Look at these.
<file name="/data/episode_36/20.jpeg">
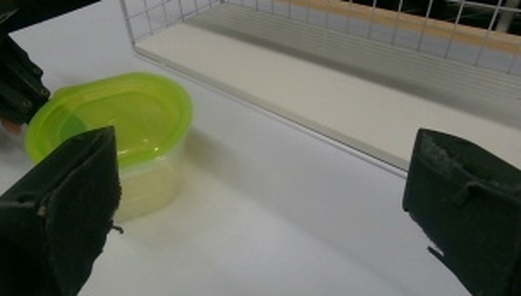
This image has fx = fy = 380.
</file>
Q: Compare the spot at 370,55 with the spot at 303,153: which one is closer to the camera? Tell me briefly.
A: The spot at 303,153, it seems.
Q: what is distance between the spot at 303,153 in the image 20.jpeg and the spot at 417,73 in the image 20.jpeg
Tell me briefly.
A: Looks like 14.2 centimeters.
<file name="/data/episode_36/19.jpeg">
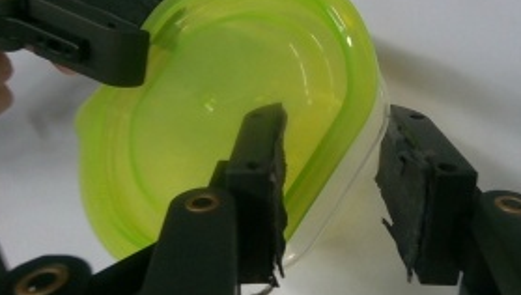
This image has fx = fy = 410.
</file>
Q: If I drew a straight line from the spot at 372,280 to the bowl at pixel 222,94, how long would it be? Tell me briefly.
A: ~8.4 centimeters
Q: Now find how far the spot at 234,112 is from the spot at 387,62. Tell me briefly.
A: Around 9.0 centimeters.
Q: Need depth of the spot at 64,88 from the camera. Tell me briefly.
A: Its depth is about 28.6 centimeters.
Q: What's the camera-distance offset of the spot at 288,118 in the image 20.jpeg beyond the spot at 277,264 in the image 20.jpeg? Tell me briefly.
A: Around 9.6 centimeters, I think.
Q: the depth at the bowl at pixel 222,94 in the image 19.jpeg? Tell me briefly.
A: The depth is 12.7 centimeters.
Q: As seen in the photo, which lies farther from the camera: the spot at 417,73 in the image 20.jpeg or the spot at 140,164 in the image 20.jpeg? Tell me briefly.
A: The spot at 417,73 in the image 20.jpeg is the farther one.
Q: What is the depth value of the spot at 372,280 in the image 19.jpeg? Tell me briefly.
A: 14.4 centimeters or so.
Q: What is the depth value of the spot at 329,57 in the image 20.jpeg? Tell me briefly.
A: That's 37.4 centimeters.
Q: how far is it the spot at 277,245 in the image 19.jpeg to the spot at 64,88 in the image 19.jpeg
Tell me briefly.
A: ~25.4 centimeters
